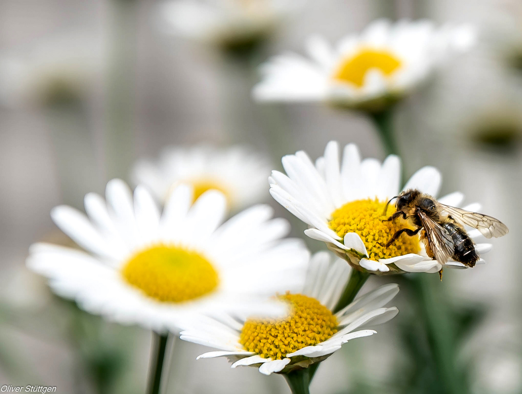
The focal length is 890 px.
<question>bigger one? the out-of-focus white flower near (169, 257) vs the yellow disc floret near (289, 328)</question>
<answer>out-of-focus white flower</answer>
